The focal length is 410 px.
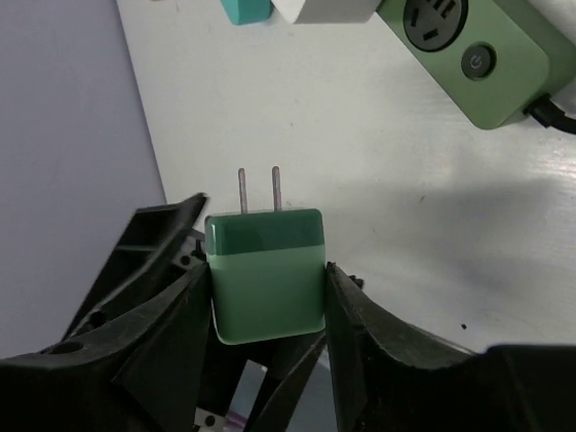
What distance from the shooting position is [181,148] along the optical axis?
24.22 inches

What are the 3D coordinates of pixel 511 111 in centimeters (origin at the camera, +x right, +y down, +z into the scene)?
(10.7, -5.0, 19.3)

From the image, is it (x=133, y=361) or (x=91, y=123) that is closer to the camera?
(x=133, y=361)

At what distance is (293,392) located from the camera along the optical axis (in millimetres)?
218

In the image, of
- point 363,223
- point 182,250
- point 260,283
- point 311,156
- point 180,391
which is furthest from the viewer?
point 311,156

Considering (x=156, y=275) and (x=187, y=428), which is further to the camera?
(x=156, y=275)

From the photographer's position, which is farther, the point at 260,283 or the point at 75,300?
the point at 75,300

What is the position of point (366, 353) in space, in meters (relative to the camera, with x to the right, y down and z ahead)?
(0.014, 0.025, 0.074)

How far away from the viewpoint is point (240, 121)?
1.480 ft

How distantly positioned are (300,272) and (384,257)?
8.16 inches

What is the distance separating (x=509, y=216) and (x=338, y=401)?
18.3cm

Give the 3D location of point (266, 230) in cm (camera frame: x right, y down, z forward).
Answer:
(-0.7, 0.5, 13.5)

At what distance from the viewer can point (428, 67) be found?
22.1 cm

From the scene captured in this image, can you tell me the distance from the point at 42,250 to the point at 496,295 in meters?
0.652

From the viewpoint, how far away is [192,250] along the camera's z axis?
25.2 cm

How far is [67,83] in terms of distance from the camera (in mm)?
631

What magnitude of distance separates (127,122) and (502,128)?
2.044 feet

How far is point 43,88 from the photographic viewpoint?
61.2cm

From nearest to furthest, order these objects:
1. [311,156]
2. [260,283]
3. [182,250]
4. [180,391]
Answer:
[180,391], [260,283], [182,250], [311,156]

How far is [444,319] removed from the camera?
0.301 metres

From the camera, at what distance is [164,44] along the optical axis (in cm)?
55.0

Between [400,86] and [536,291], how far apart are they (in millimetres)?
154

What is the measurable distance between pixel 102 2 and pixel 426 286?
26.02 inches
